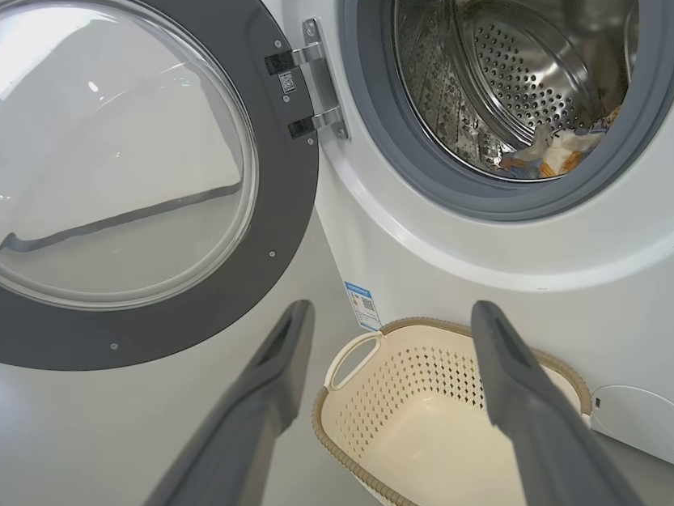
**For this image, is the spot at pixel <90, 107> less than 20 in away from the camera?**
Yes

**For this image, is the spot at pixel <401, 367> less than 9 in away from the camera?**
No

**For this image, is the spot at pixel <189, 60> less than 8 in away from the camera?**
No

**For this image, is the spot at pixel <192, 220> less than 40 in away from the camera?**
Yes

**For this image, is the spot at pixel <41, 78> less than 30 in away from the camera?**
Yes

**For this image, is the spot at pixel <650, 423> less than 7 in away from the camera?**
No

